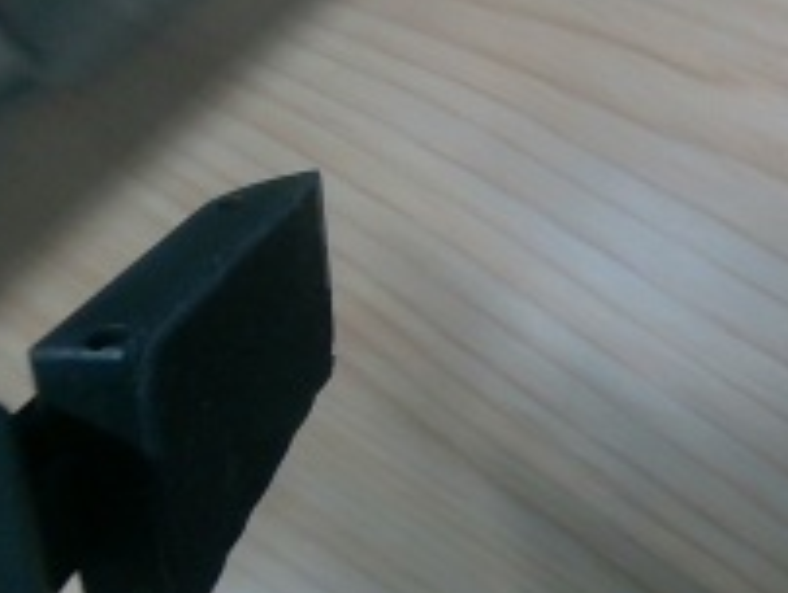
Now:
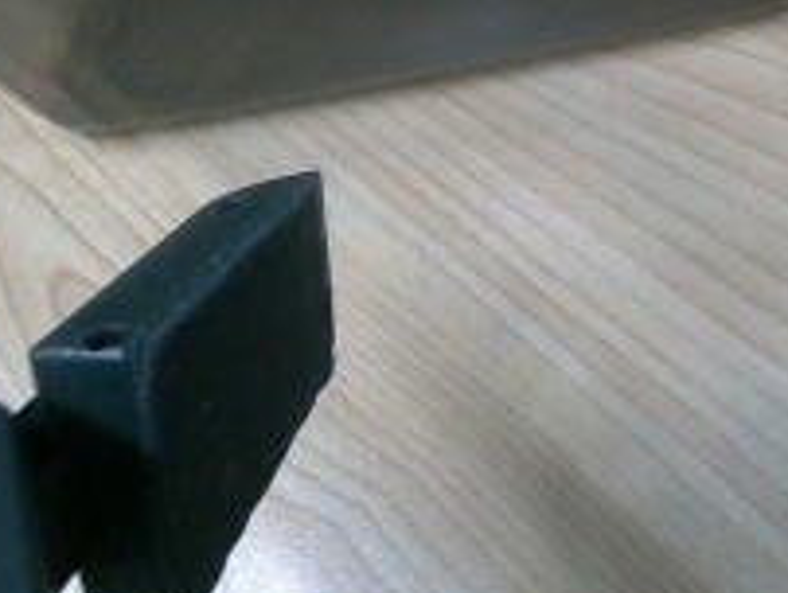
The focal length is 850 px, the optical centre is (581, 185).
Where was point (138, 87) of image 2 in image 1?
out of view
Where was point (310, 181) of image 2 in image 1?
on the gripper
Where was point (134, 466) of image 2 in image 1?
on the gripper
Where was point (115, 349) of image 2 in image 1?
on the gripper
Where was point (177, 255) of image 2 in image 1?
on the gripper
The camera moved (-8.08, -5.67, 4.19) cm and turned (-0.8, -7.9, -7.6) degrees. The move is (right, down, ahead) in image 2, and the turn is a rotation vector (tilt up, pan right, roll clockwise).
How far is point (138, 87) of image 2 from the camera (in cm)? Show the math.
Same point in image 1: out of view, so can't triangulate
Estimated depth ≈ 16.8 cm
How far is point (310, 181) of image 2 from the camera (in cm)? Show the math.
Same point in image 1: it moves with the camera, so can't triangulate
Estimated depth ≈ 9.1 cm
